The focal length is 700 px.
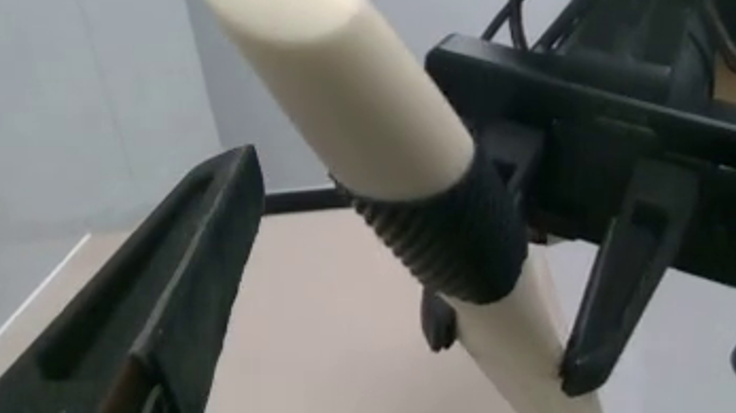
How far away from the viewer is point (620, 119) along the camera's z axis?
0.207 m

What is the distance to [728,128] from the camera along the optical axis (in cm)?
19.1

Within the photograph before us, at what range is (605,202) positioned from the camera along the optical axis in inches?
8.65

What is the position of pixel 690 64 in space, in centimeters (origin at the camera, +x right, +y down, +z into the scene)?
(10.9, -4.8, 22.1)

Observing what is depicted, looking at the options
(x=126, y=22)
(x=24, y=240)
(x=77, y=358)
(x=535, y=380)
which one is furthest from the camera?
(x=126, y=22)

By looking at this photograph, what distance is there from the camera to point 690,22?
221mm

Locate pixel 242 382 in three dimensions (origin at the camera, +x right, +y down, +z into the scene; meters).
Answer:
(-0.112, 0.162, 0.663)

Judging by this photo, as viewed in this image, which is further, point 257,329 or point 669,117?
point 257,329

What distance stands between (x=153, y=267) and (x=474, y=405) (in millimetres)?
521

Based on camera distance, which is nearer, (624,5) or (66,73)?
(624,5)

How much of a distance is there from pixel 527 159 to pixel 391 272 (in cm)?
59.1

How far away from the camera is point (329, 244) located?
87.4cm

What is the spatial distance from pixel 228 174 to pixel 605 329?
105mm

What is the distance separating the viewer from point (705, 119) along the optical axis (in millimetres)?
195

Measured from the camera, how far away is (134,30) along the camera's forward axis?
3.894 feet

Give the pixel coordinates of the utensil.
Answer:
(359,60)

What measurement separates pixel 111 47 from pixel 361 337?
697 millimetres

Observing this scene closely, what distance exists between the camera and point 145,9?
3.925 feet
